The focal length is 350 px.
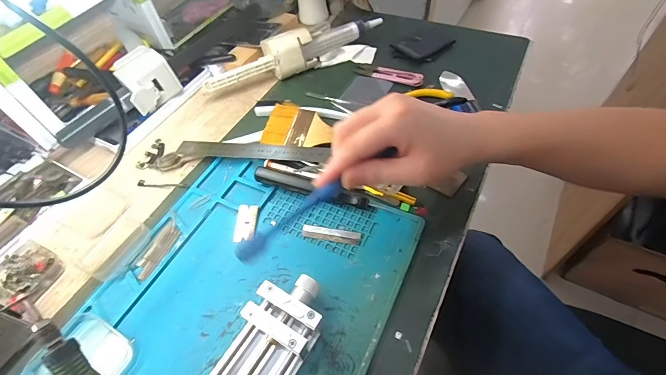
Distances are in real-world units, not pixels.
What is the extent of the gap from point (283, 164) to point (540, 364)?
0.445 metres

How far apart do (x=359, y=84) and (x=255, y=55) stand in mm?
165

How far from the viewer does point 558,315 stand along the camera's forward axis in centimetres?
51.7

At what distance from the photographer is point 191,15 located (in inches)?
23.19

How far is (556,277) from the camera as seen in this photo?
3.378ft

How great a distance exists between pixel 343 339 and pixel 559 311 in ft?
1.365

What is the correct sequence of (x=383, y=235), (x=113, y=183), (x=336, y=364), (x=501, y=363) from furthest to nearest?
(x=501, y=363), (x=113, y=183), (x=383, y=235), (x=336, y=364)

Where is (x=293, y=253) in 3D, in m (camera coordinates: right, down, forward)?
(-0.037, 0.063, 0.330)

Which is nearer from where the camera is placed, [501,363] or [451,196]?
[451,196]

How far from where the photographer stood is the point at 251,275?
1.051ft

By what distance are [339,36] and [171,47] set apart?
0.264 m

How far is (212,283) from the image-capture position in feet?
1.044

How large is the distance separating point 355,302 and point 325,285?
0.100 ft

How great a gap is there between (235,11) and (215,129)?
0.249 meters

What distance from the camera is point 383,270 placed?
1.027ft

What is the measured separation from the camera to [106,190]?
0.397 metres

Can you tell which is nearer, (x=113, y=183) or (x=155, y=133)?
(x=113, y=183)

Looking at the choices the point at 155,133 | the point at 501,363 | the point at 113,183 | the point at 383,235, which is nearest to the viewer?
the point at 383,235

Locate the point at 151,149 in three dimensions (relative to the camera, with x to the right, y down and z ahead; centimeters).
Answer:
(-22.4, -4.7, 43.0)

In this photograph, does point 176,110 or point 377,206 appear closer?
point 377,206

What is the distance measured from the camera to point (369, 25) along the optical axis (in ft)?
1.655

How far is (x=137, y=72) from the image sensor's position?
41.8 centimetres

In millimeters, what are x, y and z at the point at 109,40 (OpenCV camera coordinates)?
(-342, -225, 531)
